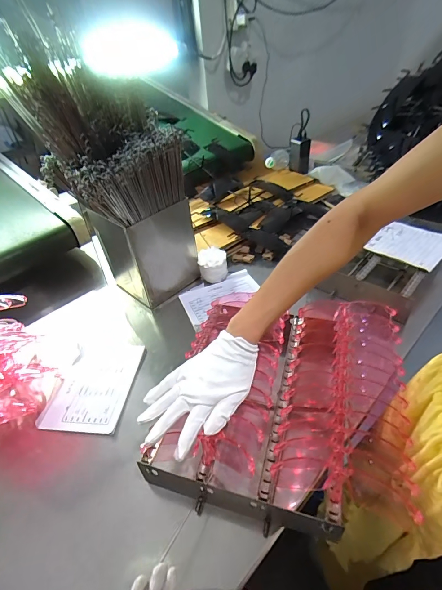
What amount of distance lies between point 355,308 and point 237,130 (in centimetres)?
95.8

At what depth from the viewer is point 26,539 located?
1.411 feet

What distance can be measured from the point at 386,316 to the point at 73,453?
1.693ft

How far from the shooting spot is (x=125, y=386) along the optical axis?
1.886 ft

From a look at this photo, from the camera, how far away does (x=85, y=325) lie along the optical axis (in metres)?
0.695

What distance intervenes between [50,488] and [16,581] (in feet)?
0.668

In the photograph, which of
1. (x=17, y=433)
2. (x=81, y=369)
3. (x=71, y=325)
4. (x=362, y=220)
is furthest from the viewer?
(x=71, y=325)

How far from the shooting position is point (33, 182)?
0.922 metres

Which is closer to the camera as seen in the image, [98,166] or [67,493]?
[67,493]

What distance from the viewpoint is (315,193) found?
1.057 meters

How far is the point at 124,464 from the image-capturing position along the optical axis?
1.594 feet

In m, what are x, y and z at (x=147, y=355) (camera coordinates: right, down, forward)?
(-0.141, 0.115, 0.625)

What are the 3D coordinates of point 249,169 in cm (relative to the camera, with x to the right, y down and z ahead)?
(10.1, -45.2, 118.8)

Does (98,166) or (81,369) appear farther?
(81,369)

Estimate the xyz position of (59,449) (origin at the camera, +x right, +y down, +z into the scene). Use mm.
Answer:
(-246, 235, 500)

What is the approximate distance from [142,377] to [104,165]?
14.10 inches

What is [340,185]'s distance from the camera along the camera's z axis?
1.085m

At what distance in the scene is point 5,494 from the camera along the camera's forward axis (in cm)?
46.6

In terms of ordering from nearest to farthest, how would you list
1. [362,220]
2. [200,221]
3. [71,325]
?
[362,220], [71,325], [200,221]

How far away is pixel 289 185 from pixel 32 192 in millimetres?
782

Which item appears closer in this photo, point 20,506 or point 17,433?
point 20,506

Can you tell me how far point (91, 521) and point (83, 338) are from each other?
0.325 metres

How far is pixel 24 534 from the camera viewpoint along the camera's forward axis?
43.2 centimetres
